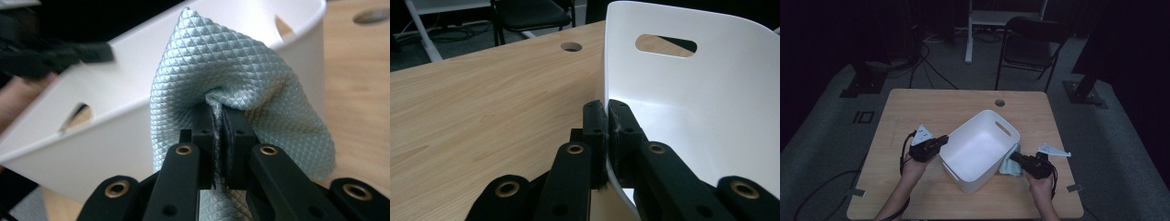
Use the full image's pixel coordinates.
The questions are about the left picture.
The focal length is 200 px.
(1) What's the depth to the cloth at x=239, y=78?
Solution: The depth of the cloth at x=239, y=78 is 0.090 m.
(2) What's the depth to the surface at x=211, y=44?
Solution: The depth of the surface at x=211, y=44 is 0.082 m.
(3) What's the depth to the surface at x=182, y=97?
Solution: The depth of the surface at x=182, y=97 is 0.094 m.
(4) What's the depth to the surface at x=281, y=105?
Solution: The depth of the surface at x=281, y=105 is 0.095 m.
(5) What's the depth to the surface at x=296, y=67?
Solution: The depth of the surface at x=296, y=67 is 0.096 m.
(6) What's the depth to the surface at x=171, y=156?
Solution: The depth of the surface at x=171, y=156 is 0.069 m.
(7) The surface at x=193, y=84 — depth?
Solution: The camera sees the surface at x=193, y=84 at a depth of 0.091 m.
